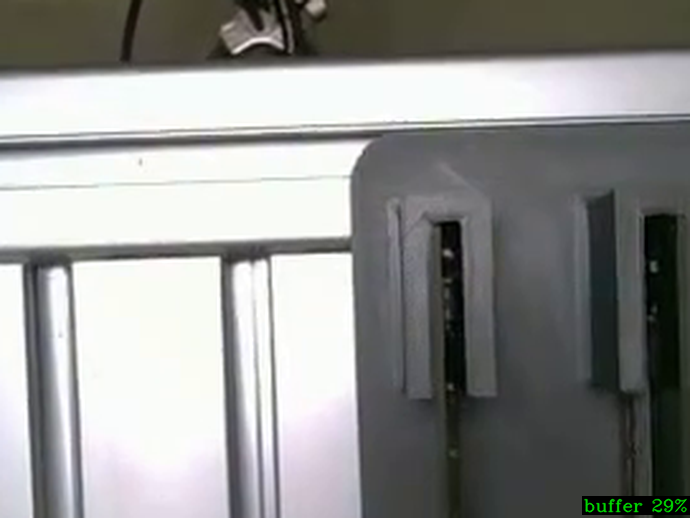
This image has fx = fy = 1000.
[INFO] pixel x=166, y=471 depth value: 0.202 m
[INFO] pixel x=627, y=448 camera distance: 0.186 m
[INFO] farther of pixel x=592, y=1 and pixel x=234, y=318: pixel x=592, y=1
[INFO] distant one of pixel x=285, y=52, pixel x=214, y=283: pixel x=285, y=52
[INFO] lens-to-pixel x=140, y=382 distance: 0.203 m
